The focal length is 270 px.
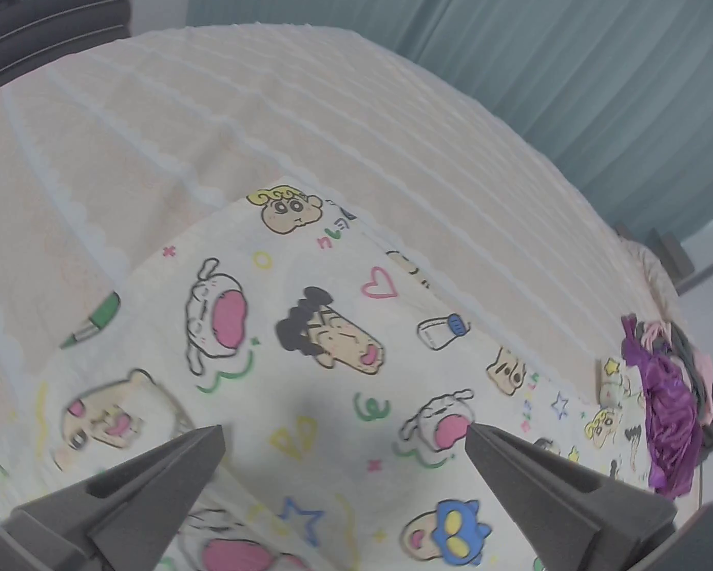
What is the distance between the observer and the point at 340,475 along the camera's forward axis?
11.0 centimetres

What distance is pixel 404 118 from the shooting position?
39.5 centimetres

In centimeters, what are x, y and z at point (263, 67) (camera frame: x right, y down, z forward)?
(-13.9, -34.0, 33.2)

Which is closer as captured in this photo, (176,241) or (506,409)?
(176,241)

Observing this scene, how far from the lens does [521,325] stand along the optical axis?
0.758 ft

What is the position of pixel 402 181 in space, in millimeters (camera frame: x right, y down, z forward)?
(49, -110, 274)

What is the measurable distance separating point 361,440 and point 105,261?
0.564ft

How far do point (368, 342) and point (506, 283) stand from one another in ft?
0.59

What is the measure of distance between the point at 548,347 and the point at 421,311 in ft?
0.53

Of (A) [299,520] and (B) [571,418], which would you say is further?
(B) [571,418]

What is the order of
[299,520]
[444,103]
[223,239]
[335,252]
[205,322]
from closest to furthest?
[299,520], [205,322], [223,239], [335,252], [444,103]

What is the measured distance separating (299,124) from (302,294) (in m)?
0.21

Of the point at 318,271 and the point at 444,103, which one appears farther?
the point at 444,103

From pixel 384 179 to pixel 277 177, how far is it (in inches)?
4.36

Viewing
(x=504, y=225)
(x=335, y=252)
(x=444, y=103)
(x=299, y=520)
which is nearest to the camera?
(x=299, y=520)

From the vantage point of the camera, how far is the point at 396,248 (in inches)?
8.32

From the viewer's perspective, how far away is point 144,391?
9.3 cm

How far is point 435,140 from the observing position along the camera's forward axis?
1.290 ft

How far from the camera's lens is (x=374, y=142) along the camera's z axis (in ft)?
0.99

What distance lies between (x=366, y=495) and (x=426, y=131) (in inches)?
18.53

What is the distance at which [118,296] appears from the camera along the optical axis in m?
0.11

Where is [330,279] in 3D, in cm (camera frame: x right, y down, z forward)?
(-1.7, -0.4, 17.0)

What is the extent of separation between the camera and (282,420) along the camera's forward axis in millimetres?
114
